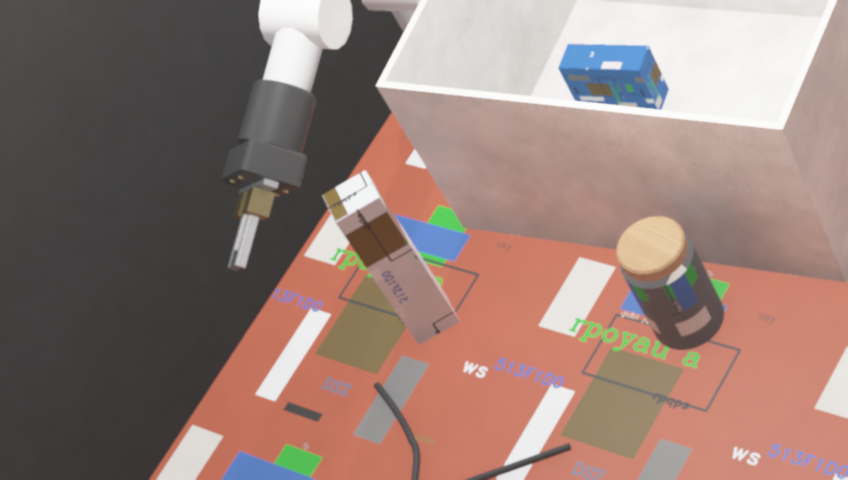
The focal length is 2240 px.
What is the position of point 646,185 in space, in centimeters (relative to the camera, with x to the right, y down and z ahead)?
(19.7, -4.8, 198.2)

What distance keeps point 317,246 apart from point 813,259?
1.744ft

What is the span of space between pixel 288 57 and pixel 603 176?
302mm

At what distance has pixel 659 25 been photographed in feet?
7.382

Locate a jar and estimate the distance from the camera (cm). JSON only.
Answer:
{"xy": [670, 283], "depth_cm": 192.2}

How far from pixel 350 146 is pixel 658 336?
0.817m

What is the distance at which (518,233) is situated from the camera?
215.5cm

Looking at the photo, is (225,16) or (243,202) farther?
(225,16)

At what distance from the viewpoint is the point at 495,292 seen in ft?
6.979

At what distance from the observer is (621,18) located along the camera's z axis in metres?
2.276

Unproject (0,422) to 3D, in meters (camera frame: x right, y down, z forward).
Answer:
(-0.448, 0.193, 2.366)

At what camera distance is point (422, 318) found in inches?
82.70

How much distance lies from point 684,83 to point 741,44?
2.68 inches

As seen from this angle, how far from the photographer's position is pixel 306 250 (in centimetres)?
225.5

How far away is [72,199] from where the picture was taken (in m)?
2.377

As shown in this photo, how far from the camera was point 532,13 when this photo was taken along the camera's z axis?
224.2 centimetres

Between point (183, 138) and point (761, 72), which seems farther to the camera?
point (183, 138)

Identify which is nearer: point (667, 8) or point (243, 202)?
point (243, 202)
